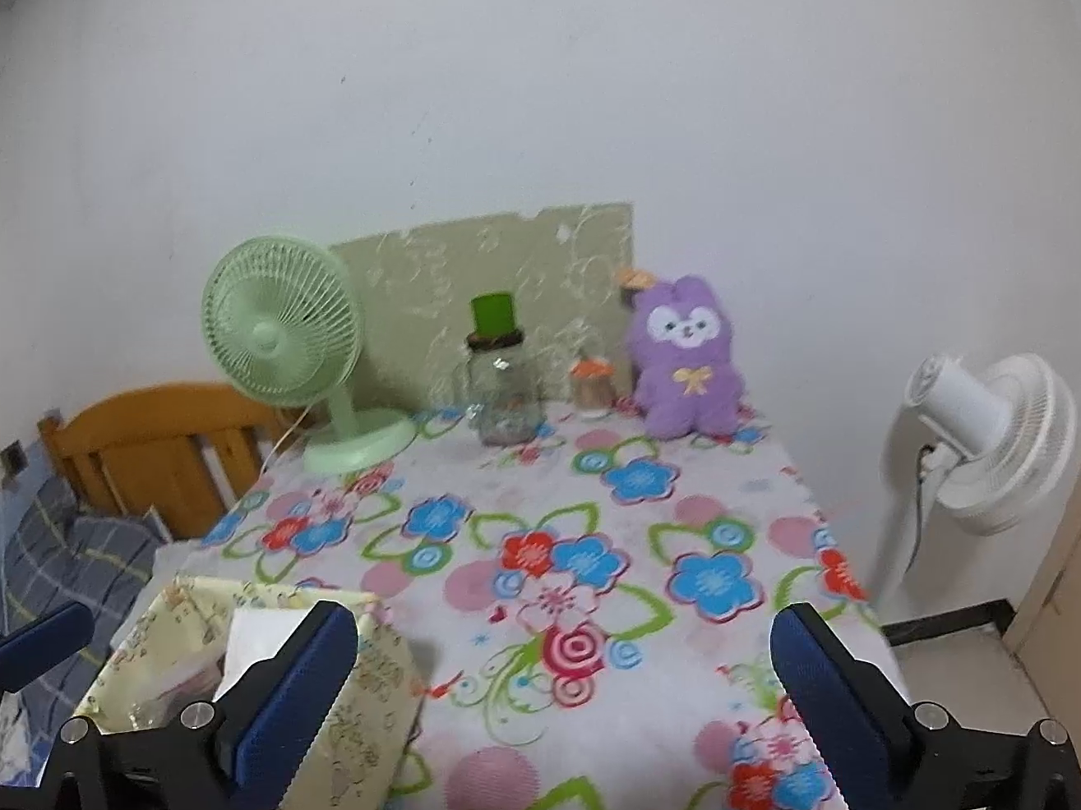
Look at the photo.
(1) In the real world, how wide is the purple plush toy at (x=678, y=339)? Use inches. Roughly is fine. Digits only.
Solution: 5
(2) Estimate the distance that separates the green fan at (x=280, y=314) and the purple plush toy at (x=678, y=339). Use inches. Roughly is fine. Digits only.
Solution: 18
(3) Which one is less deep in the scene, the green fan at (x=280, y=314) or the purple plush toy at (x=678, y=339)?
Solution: green fan
